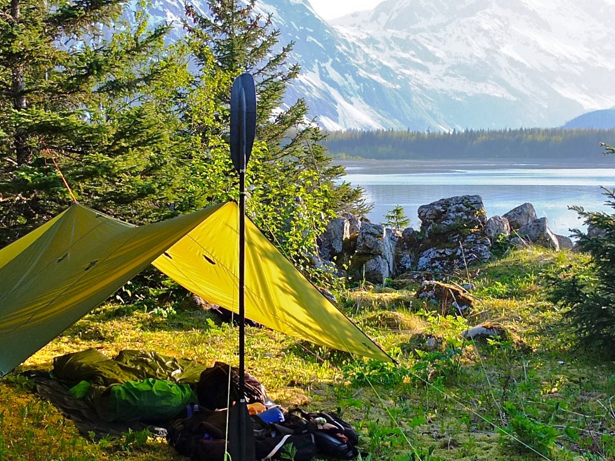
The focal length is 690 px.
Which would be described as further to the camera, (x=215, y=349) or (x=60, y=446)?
(x=215, y=349)

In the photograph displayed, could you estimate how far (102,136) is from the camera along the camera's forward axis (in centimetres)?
837

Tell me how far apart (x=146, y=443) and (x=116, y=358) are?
59.7 inches

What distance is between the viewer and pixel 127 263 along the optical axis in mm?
5018

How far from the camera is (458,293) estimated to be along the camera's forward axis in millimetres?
10953

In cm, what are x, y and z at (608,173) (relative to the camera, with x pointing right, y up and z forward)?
(3006, 568, 6819)

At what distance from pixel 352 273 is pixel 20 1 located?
8.09 metres

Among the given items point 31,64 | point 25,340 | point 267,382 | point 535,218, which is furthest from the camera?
point 535,218

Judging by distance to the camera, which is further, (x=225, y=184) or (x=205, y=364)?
(x=225, y=184)

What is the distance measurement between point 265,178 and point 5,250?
4449 millimetres

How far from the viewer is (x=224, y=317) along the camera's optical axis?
30.9 ft

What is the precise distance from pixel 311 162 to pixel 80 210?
14.6 meters

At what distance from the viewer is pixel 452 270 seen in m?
14.6

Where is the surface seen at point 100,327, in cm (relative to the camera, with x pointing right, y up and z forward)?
(-251, -118, 854)

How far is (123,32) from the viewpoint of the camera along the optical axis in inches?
349

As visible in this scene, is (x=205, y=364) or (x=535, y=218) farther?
(x=535, y=218)

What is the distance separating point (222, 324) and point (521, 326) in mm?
4002

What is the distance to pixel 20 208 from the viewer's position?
857cm

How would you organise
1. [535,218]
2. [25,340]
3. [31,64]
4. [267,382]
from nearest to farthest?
[25,340]
[267,382]
[31,64]
[535,218]

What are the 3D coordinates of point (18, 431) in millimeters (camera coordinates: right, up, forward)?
(-2066, -1440, 5088)

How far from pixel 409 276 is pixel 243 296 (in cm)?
1002

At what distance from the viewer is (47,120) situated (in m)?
7.93

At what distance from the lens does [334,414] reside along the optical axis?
231 inches
